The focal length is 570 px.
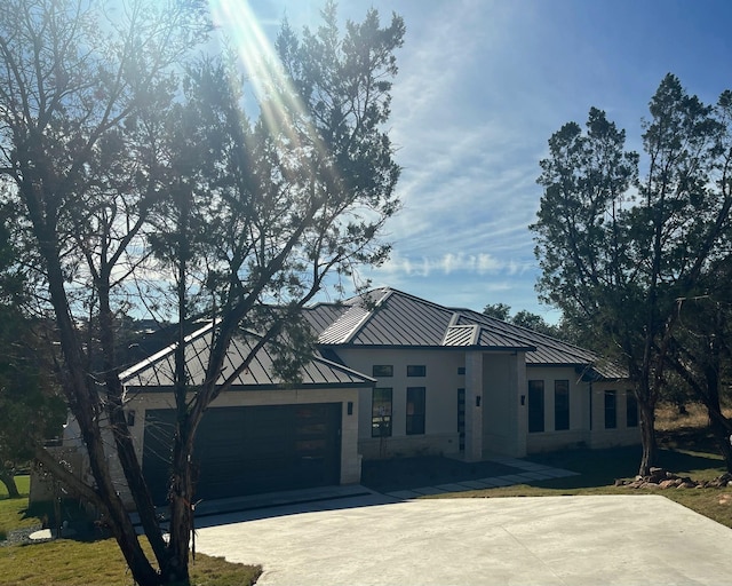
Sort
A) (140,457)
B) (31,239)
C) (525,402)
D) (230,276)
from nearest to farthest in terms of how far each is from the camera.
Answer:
(31,239), (230,276), (140,457), (525,402)

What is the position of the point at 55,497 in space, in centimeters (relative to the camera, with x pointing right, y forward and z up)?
(-625, 1148, -411)

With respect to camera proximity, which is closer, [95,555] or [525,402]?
[95,555]

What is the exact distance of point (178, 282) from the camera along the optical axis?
8266 millimetres

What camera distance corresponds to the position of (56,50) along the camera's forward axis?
289 inches

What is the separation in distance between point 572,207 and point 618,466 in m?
9.47

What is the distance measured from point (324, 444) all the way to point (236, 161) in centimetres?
1021

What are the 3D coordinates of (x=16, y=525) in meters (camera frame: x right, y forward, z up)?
(-7.82, 12.75, -5.21)

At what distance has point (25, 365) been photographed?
6660 mm

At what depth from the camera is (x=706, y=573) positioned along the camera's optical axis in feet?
23.5

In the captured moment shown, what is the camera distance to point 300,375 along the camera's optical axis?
10.3m

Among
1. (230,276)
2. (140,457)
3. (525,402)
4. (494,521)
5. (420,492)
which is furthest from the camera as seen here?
(525,402)

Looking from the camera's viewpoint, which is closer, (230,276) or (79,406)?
(79,406)

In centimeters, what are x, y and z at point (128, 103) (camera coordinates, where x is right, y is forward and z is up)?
(-327, 786, 261)

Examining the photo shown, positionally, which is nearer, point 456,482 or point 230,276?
point 230,276

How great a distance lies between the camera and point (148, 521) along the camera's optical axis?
7973mm

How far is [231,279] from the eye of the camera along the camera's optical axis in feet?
27.7

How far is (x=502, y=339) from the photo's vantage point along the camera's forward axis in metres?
22.1

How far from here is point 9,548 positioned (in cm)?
1078

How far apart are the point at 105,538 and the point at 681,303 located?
15257mm

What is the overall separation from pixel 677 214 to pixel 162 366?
14.8 meters

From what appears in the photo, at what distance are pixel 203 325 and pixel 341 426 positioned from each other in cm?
793

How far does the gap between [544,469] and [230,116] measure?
635 inches
